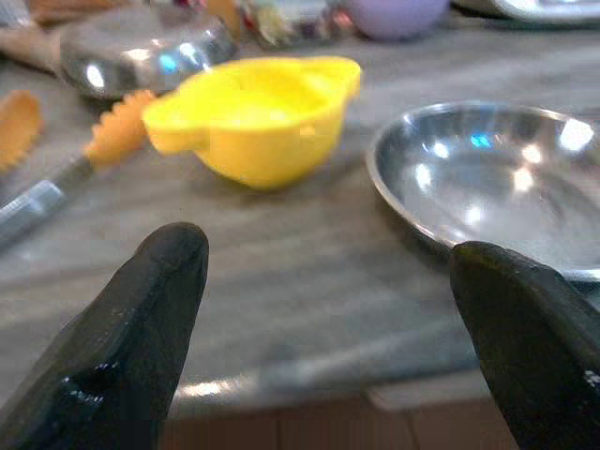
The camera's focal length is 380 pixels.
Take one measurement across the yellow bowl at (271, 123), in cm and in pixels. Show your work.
Actual span ≈ 10.9 cm
Opposite edges: (145, 123), (343, 123)
Apparent span = 343 − 145 = 198 px
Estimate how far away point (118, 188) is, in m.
0.251
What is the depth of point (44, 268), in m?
0.202
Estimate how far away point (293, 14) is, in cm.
41.8
